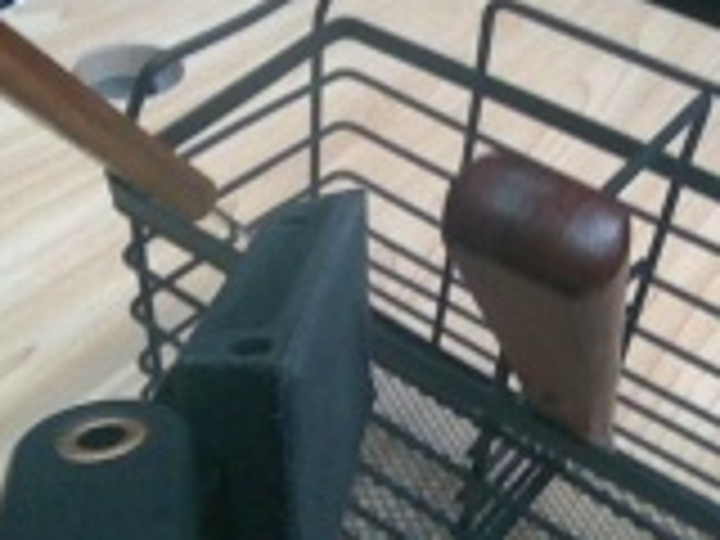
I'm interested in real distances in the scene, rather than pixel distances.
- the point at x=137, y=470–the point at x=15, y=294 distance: 0.309 m.
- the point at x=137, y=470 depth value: 0.066 m.
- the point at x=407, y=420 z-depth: 0.315 m.
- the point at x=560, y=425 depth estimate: 0.162 m.
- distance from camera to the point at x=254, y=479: 0.076 m.
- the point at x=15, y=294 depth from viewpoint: 0.357 m.
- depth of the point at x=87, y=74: 0.464 m.
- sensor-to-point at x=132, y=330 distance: 0.345 m.
